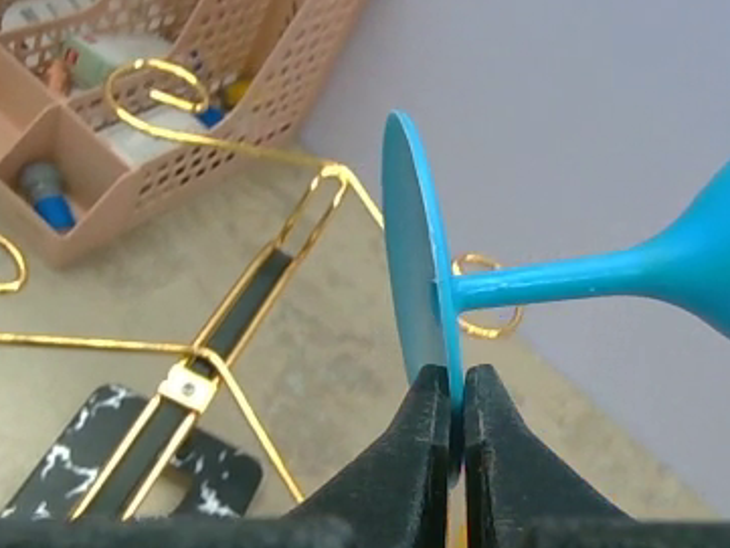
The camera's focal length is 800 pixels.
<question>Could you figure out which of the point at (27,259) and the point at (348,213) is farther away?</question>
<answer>point at (348,213)</answer>
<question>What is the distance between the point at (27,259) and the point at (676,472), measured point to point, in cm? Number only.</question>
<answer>67.2</answer>
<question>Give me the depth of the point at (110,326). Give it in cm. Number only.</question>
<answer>66.8</answer>
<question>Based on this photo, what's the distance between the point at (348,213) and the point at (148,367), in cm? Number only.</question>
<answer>29.2</answer>
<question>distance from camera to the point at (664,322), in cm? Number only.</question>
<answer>75.7</answer>
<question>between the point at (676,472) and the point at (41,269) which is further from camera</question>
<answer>point at (676,472)</answer>
